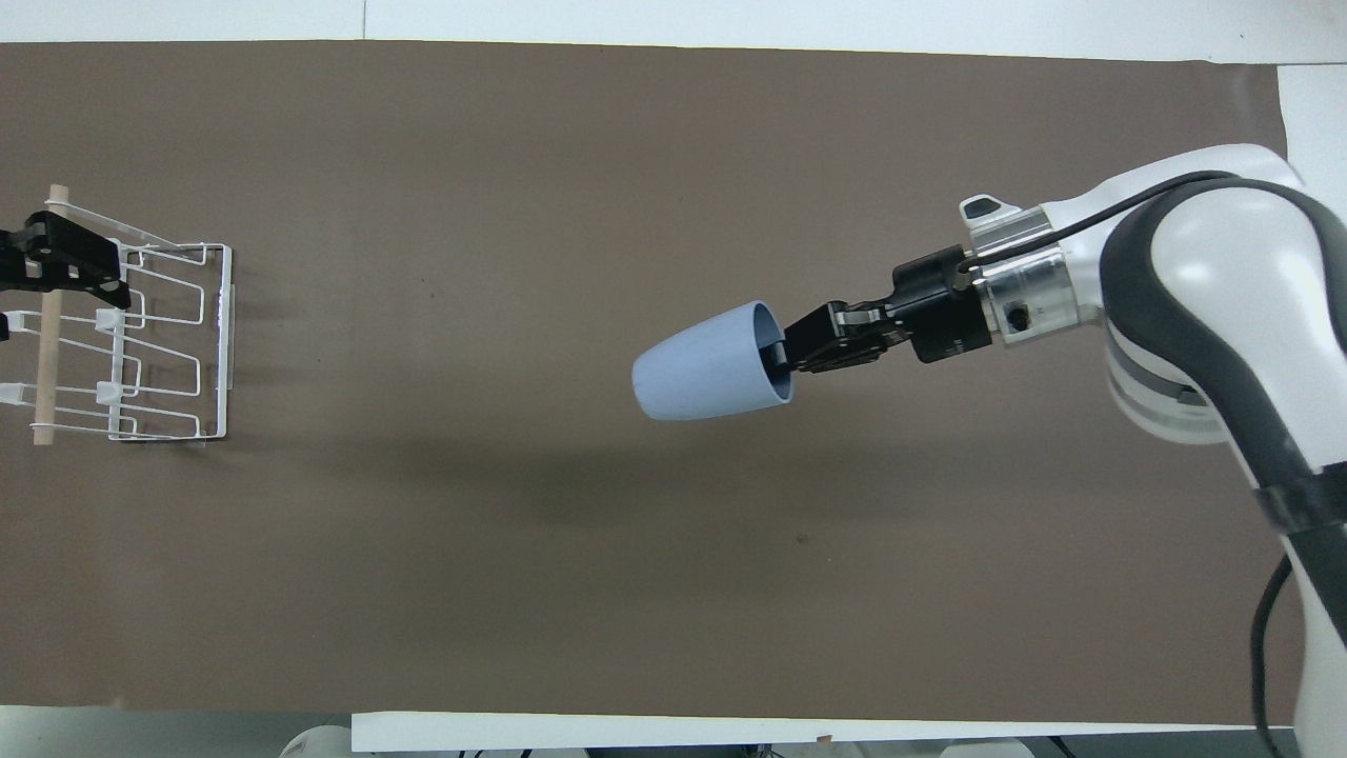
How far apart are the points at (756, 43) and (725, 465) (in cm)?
52.1
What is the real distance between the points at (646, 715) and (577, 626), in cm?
12.7
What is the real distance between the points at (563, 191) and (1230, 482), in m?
0.86
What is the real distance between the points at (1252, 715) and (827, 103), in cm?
86.1
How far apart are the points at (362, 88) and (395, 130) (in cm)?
6.6
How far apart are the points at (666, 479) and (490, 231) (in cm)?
36.8
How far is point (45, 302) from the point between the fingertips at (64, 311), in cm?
17.5
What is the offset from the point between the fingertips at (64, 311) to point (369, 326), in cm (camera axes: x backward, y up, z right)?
-29.0, 0.9, 11.5
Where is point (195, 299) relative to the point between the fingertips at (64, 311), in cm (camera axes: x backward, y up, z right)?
-29.4, 4.2, -9.5
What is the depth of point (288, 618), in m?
0.82
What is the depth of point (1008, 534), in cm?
83.9
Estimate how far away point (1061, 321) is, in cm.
46.6
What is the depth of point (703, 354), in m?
0.51
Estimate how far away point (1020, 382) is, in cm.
85.2
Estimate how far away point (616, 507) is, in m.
0.84
